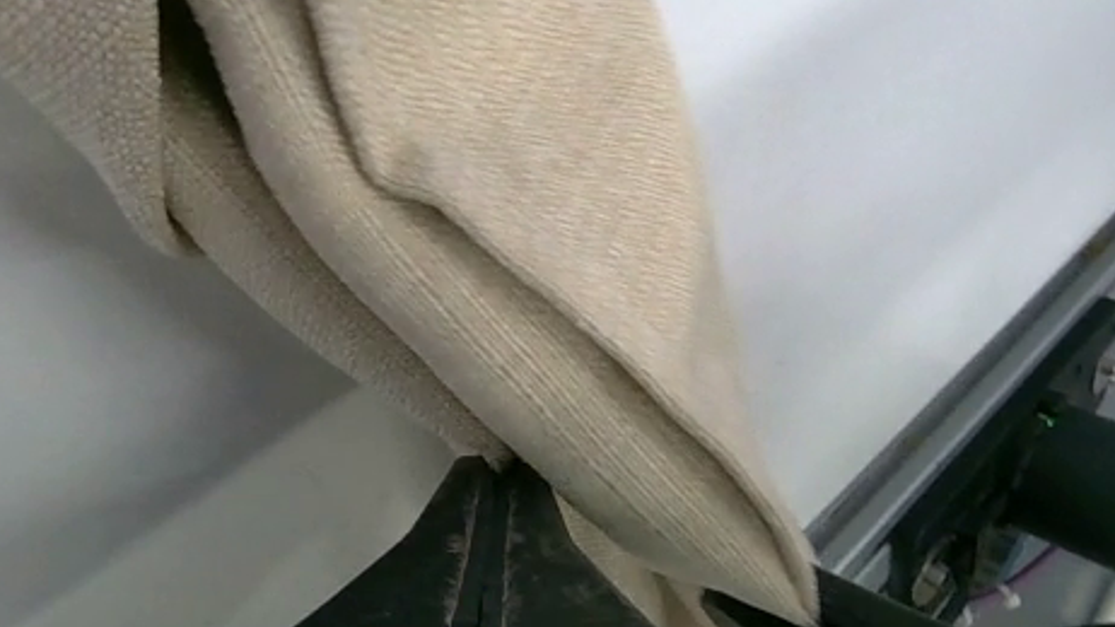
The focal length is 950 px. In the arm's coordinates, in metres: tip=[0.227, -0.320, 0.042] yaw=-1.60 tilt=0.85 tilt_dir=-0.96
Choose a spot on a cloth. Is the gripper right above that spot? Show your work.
Cloth: at (334, 20)
Where the gripper would land: (500, 475)
Error right in the picture: about -0.025 m
Error up in the picture: about 0.069 m
Picture right, in the arm's axes = (cos(yaw), sin(yaw)) = (cos(-1.60), sin(-1.60)) = (-0.029, -1.000)
Picture up, in the arm's axes = (-sin(yaw), cos(yaw)) = (1.000, -0.029)
Move = error right * picture right + error up * picture up = -0.025 * (-0.029, -1.000) + 0.069 * (1.000, -0.029) = (0.070, 0.023) m
New position = tip + move = (0.227, -0.320) + (0.070, 0.023) = (0.297, -0.297) m
Length of the move = sqrt(0.070^2 + 0.023^2) = 0.074 m
Lined up (within 0.02 m)? 0.074 >= 0.02, so no
